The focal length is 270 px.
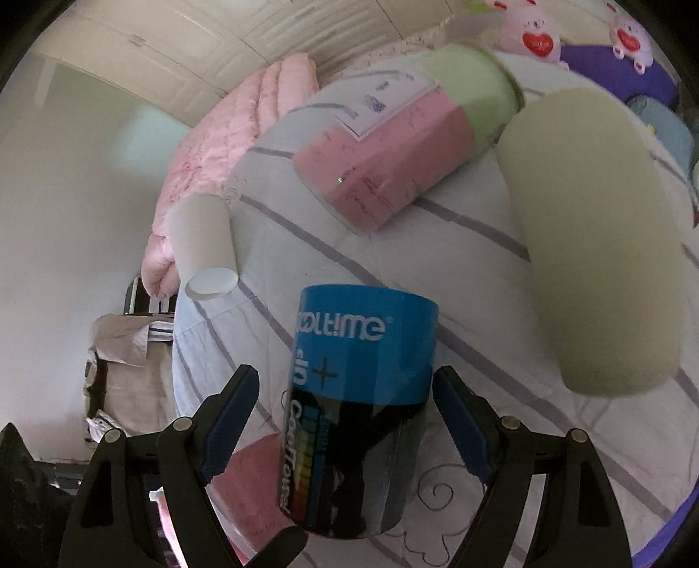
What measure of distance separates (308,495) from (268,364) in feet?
0.39

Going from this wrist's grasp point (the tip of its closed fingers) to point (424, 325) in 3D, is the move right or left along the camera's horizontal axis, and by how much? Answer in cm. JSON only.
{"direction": "right", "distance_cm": 2.9}

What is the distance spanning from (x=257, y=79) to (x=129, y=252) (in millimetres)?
1888

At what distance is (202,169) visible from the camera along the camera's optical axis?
0.81 meters

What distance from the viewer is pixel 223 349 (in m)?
0.23

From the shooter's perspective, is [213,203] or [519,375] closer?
[519,375]

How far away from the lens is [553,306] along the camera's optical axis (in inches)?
3.02

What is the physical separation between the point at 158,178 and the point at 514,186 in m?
3.00

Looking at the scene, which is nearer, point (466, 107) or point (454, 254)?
point (466, 107)

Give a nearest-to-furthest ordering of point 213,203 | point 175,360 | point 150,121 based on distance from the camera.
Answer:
point 213,203
point 175,360
point 150,121

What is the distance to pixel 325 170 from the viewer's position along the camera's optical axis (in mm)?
119

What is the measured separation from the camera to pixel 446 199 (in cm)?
14.4

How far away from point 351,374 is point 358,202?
0.08 metres

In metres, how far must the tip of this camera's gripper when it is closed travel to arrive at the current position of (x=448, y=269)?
0.08

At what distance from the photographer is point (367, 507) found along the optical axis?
0.267 ft

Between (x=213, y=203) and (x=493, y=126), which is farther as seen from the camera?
(x=213, y=203)

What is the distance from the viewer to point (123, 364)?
2.041 feet

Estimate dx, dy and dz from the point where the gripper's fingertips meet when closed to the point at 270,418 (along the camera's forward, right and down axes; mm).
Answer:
(51, -55, 51)

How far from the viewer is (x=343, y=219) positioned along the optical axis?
13.5 centimetres

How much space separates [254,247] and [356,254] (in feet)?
0.36

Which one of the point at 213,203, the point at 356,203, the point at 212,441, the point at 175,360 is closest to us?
the point at 212,441

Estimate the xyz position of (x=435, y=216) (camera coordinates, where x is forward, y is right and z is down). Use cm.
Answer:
(14.6, 5.3, -4.8)

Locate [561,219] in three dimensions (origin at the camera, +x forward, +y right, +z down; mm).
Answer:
(64, 71, -26)

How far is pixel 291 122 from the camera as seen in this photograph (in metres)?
0.26

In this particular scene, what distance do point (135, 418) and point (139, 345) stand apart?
239 mm

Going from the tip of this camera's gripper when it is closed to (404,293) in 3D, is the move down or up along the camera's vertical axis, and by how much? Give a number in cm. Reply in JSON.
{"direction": "up", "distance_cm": 3.9}

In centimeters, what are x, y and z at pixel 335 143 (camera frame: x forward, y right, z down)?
(11.6, -0.4, -7.6)
